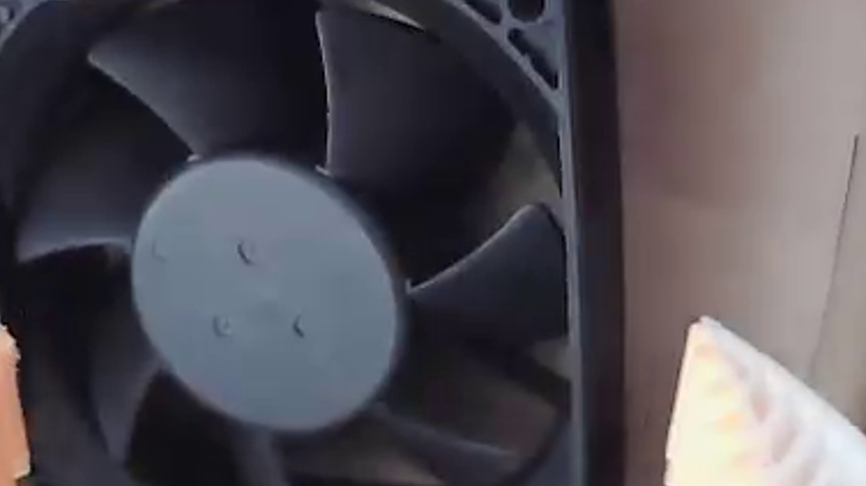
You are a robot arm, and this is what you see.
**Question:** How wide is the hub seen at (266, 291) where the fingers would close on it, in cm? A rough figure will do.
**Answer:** 4

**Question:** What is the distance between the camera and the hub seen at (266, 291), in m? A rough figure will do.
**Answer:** 0.18

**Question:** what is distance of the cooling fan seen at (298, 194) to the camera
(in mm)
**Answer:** 171

